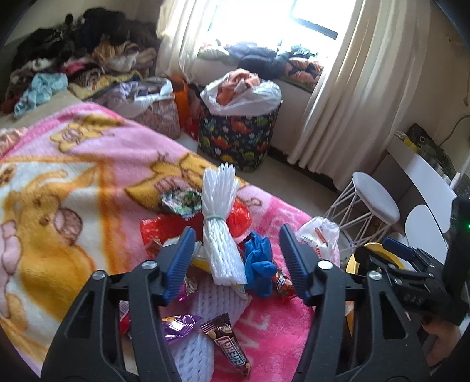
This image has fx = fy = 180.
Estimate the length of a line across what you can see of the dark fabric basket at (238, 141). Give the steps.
True size: about 50.9 cm
Edges: (198, 136), (271, 136)
Apparent size = 271 - 198 = 73 px
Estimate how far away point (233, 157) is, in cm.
118.2
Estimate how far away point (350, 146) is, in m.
1.109
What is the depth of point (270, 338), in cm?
15.4
